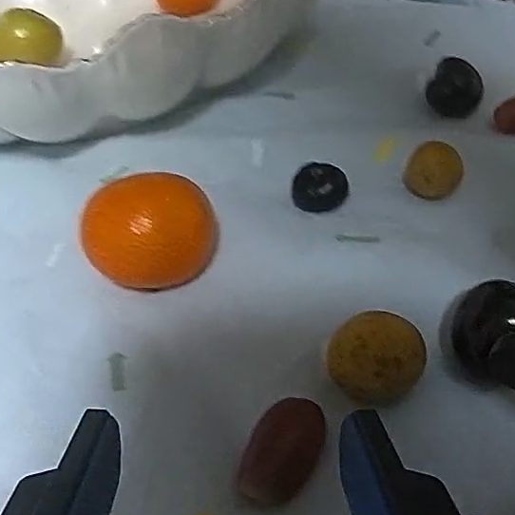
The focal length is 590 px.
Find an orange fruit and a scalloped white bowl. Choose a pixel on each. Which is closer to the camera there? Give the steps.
Orange fruit: at (148, 231), depth ≈ 18.5 cm
Scalloped white bowl: at (132, 64), depth ≈ 22.1 cm
Compare the depths: 18.5 < 22.1
Closer to the camera: orange fruit
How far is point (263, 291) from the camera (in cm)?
19.4
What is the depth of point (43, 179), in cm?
26.5
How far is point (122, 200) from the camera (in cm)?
18.9
